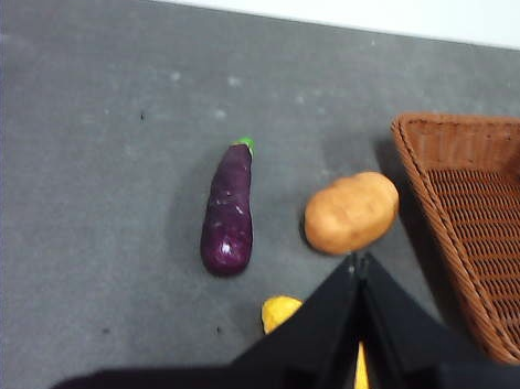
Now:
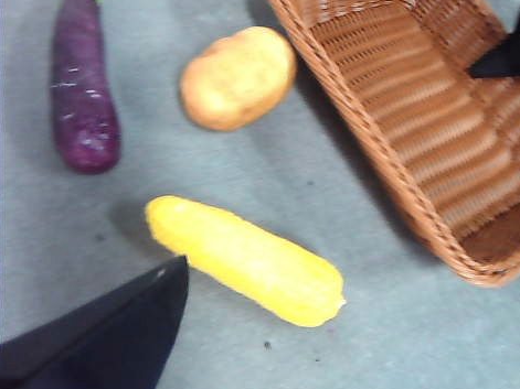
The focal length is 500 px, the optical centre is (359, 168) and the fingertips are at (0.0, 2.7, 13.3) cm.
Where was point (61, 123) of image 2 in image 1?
[211, 230]
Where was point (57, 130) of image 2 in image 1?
[206, 236]
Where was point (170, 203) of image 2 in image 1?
[283, 301]
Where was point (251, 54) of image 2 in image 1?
[364, 189]
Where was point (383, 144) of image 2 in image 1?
[466, 261]
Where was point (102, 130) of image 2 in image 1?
[239, 238]
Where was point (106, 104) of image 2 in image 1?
[247, 219]
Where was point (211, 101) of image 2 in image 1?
[327, 223]
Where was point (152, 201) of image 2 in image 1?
[269, 299]
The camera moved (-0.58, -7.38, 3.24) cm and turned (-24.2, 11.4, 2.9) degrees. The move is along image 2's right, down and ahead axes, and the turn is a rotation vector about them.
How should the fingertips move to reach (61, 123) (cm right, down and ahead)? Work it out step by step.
Same point in image 1: (211, 230)
Lens distortion: small
Without the rotation = (211, 230) rotated by (24.2, -11.4, -2.9) degrees = (83, 21)
Shift in y = 21 − 123 = -102 px
Pixels from centre = 21 − 168 = -147 px
Depth = (focal length × move down − pixels from centre × move ahead) / shift = (500 × (-7.38) − (-147) × 3.24) / (-102) = (-3690 − (-476.28)) / (-102) = -3213.72 / (-102) = 31.5 cm
Right of the camera ≈ -18.6 cm
Down from the camera ≈ -2.8 cm
From the fingertips = (right, down, depth) − fingertips = (-18.6, -2.8, 31.5) − (0.0, 2.7, 13.3) = (-18.6, -5.5, 18.2) cm
If I closed now, would that point be between the fingertips? no
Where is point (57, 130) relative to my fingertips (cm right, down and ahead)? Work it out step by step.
Same point in image 1: (206, 236)
Lens distortion: small
Without the rotation = (206, 236) rotated by (24.2, -11.4, -2.9) degrees = (79, 28)
Shift in y = 28 − 130 = -102 px
Pixels from centre = 28 − 168 = -140 px
Depth = (focal length × move down − pixels from centre × move ahead) / shift = (500 × (-7.38) − (-140) × 3.24) / (-102) = (-3690 − (-453.6)) / (-102) = -3236.4 / (-102) = 31.7 cm
Right of the camera ≈ -18.9 cm
Down from the camera ≈ -2.4 cm
From the fingertips = (right, down, depth) − fingertips = (-18.9, -2.4, 31.7) − (0.0, 2.7, 13.3) = (-18.9, -5.1, 18.4) cm
If I closed now, would that point be between the fingertips? no
